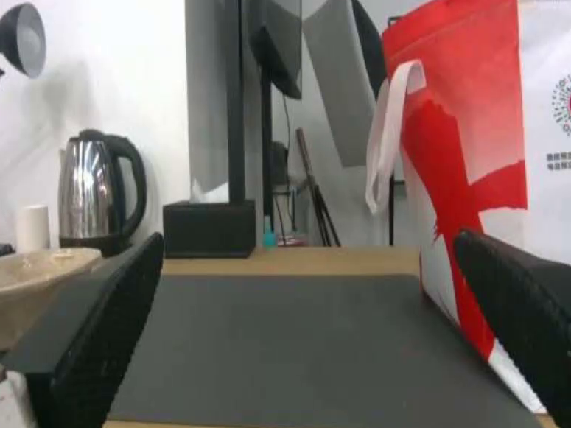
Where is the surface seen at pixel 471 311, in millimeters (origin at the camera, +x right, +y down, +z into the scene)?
(182, 72, 353)

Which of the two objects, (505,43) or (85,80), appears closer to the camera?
(505,43)

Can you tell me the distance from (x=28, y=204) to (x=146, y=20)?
0.529m

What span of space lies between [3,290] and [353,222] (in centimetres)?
318.5

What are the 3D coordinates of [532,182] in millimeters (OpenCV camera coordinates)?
(204, -20, 298)

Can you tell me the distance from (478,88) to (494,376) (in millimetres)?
207

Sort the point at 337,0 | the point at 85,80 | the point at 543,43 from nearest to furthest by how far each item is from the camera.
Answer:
the point at 543,43, the point at 85,80, the point at 337,0

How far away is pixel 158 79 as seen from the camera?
0.932 metres

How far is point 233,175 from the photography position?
1061mm

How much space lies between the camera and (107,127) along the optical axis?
96.3cm

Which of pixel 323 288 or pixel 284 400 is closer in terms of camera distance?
pixel 284 400

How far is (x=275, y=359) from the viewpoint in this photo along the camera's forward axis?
39.7 centimetres

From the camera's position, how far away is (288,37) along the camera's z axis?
3.541ft

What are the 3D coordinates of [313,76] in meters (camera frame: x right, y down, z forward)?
(0.259, -0.942, 3.293)

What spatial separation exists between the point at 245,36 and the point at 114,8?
0.406 m

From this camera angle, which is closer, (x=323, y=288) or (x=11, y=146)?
(x=323, y=288)

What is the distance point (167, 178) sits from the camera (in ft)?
3.130

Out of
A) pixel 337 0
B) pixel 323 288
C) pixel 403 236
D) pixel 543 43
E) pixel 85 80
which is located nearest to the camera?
pixel 543 43

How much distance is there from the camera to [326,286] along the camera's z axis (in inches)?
24.93

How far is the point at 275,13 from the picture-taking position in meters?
0.916

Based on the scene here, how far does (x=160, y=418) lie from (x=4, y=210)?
102.4 centimetres

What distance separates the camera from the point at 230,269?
2.429ft

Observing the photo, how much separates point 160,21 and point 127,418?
2.673 ft
